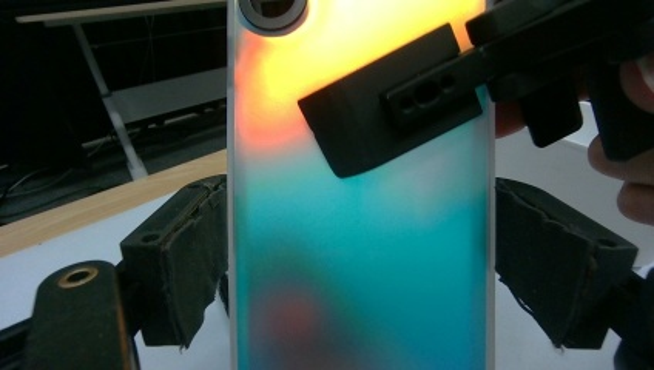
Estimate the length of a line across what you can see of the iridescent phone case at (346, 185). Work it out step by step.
True size: about 6.4 cm
Opposite edges: (230, 185), (489, 185)
Size in the image = 489 - 230 = 259 px
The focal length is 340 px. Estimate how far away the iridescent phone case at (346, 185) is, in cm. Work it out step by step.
Distance = focal length * true size / size in the image = 340 * 6.4 / 259 = 8.4 cm
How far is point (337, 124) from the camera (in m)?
0.086
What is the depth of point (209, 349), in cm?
23.3
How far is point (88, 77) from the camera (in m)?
1.391
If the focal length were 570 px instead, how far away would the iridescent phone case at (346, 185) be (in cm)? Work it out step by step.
Distance = focal length * true size / size in the image = 570 * 6.4 / 259 = 14.1 cm
